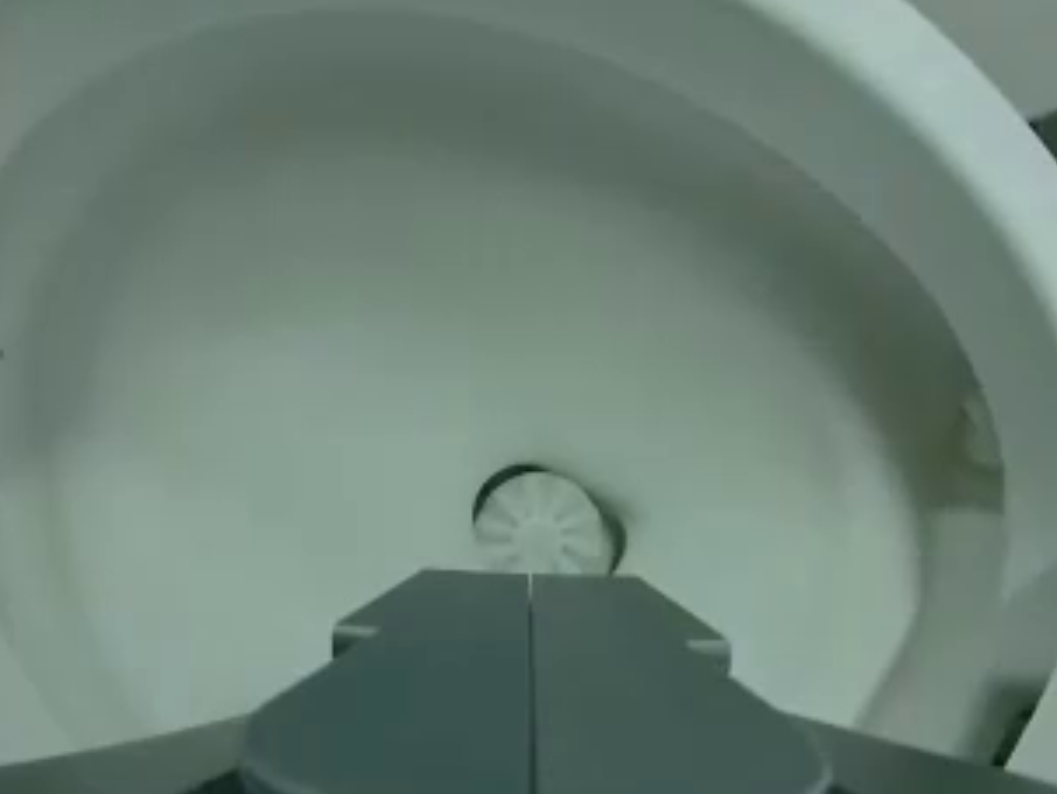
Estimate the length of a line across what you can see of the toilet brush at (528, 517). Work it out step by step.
Physical size ≈ 9.2 cm
Edges: (474, 514), (621, 524)
Size in the image = √((621 − 474)² + (524 − 514)²) = 147 px
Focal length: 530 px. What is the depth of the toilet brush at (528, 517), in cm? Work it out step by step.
Depth = focal length × physical size ÷ size in the image = 530 × 9.2 ÷ 147 = 33.2 cm
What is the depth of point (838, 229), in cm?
16.2
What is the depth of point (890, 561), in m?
0.227
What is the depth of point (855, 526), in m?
0.237
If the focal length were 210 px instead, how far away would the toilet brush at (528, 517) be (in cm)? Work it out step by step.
Depth = focal length × physical size ÷ size in the image = 210 × 9.2 ÷ 147 = 13.1 cm
